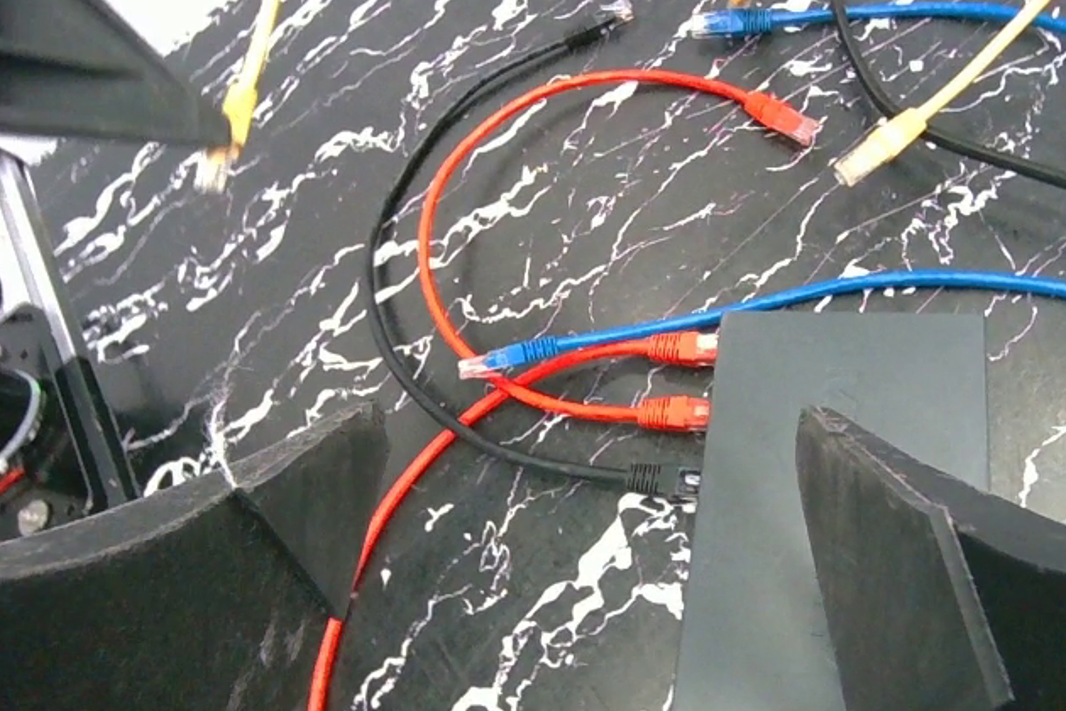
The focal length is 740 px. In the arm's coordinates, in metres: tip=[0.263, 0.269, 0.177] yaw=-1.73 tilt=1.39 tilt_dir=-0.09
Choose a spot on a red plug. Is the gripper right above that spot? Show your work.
Red plug: at (674, 412)
Where the gripper would land: (725, 557)
Gap right in the image ≈ -0.018 m
Gap up in the image ≈ 0.062 m
Image right, in the arm's axes = (cos(yaw), sin(yaw)) = (cos(-1.73), sin(-1.73)) = (-0.159, -0.987)
Image up, in the arm's axes = (-sin(yaw), cos(yaw)) = (0.987, -0.159)
Move = gap right × image right + gap up × image up = -0.018 × (-0.159, -0.987) + 0.062 × (0.987, -0.159) = (0.064, 0.008) m
Target = tip + move = (0.263, 0.269) + (0.064, 0.008) = (0.327, 0.277) m
Length of the move = √(0.064² + 0.008²) = 0.064 m
Lined up (within 0.02 m)? 0.064 ≥ 0.02, so no
